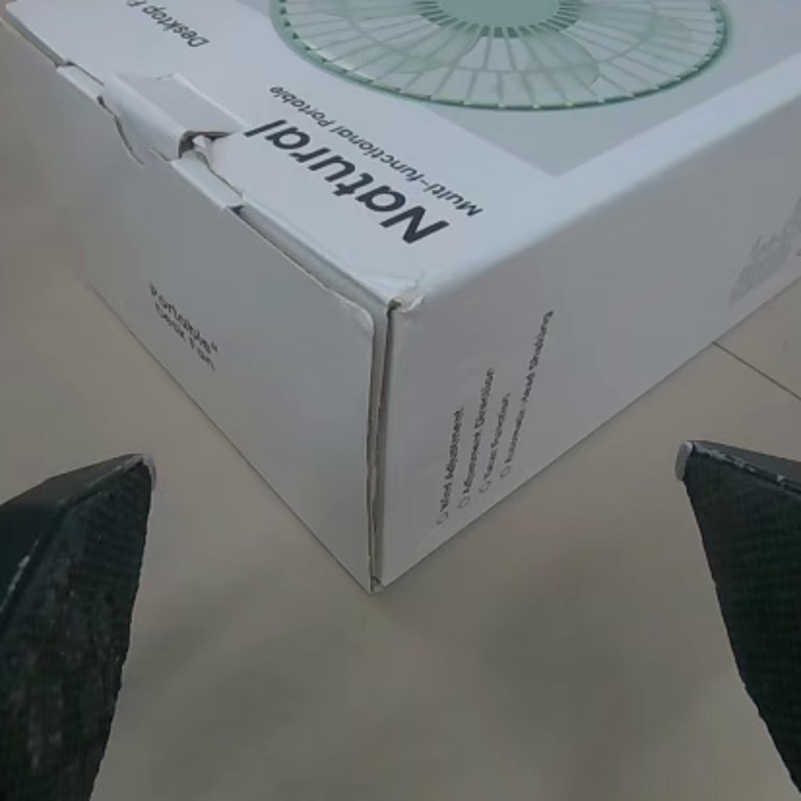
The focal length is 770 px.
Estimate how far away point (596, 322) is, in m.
0.162
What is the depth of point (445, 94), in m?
0.155
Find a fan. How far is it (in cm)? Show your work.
Position in the image: (495, 24)
Endpoints: (276, 24), (724, 24)
Apparent span = 724 - 276 = 448 px
True span ≈ 10.5 cm
Depth = focal length · true span / apparent span = 770 · 10.5 / 448 = 18.0 cm
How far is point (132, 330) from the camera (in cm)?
22.1
